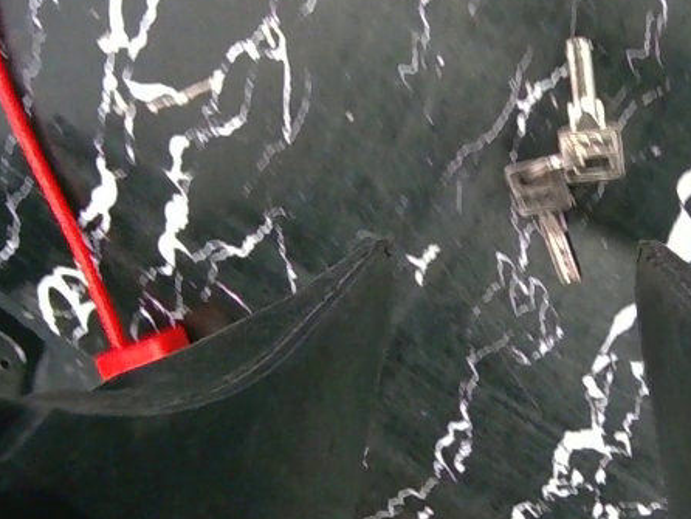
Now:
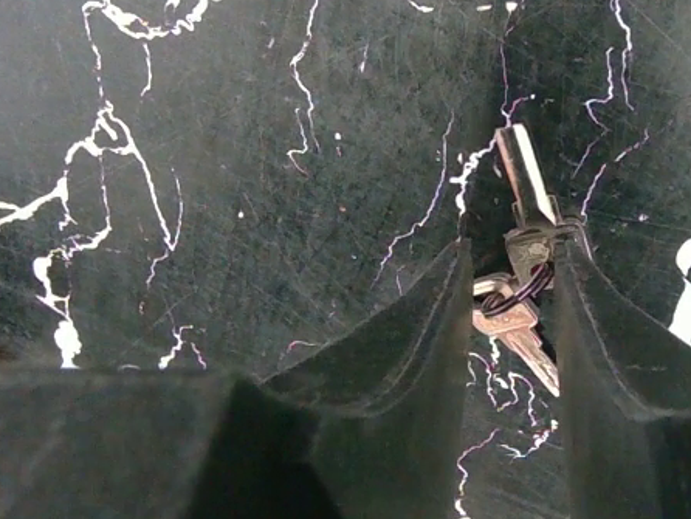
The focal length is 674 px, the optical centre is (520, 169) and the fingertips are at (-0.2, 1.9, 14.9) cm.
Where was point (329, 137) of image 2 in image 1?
[434, 61]
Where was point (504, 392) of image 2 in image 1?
[524, 298]
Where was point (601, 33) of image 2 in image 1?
[647, 4]
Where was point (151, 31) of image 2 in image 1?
out of view
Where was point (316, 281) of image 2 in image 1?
[395, 179]
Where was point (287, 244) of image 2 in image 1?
[380, 145]
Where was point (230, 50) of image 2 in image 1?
out of view
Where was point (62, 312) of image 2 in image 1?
[181, 187]
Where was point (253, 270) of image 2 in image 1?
[347, 165]
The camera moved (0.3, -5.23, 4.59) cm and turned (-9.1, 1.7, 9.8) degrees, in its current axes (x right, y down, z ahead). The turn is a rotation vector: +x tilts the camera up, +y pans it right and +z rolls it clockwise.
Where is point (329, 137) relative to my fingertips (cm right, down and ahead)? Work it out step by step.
In image 1: (434, 61)
Lens distortion: small
Without the rotation = (434, 61) rotated by (9.1, -1.7, -9.8) degrees = (383, -34)
Parallax in y = -34 − 137 = -171 px
Pixels from centre = -34 − 169 = -203 px
Depth = (focal length × move down − pixels from centre × move ahead) ÷ parallax = (674 × (-5.23) − (-203) × 4.59) ÷ (-171) = (-3525.02 − (-931.77)) ÷ (-171) = -2593.25 ÷ (-171) = 15.2 cm
Right of the camera = (x − centre x) × depth ÷ focal length = (329 − 520) × 15.2 ÷ 674 = -4.3 cm
Down from the camera = (y − centre y) × depth ÷ focal length = (137 − 169) × 15.2 ÷ 674 = -0.7 cm
From the fingertips = (right, down, depth) − fingertips = (-4.3, -0.7, 15.2) − (-0.2, 1.9, 14.9) = (-4.1, -2.6, 0.3) cm
Is that point where the fingertips would close? no
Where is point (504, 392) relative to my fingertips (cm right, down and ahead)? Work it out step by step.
In image 1: (524, 298)
Lens distortion: small
Without the rotation = (524, 298) rotated by (9.1, -1.7, -9.8) degrees = (517, 189)
Parallax in y = 189 − 392 = -203 px
Pixels from centre = 189 − 169 = 20 px
Depth = (focal length × move down − pixels from centre × move ahead) ÷ parallax = (674 × (-5.23) − 20 × 4.59) ÷ (-203) = (-3525.02 − 91.8) ÷ (-203) = -3616.82 ÷ (-203) = 17.8 cm
Right of the camera = (x − centre x) × depth ÷ focal length = (504 − 520) × 17.8 ÷ 674 = -0.4 cm
Down from the camera = (y − centre y) × depth ÷ focal length = (392 − 169) × 17.8 ÷ 674 = 5.9 cm
From the fingertips = (right, down, depth) − fingertips = (-0.4, 5.9, 17.8) − (-0.2, 1.9, 14.9) = (-0.2, 4.0, 2.9) cm
Is that point where the fingertips would close? no
